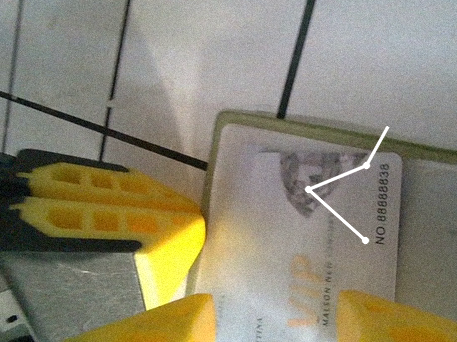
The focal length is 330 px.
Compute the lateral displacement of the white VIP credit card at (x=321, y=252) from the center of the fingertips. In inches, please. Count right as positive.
+0.7
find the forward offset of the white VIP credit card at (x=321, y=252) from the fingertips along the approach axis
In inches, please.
1.0
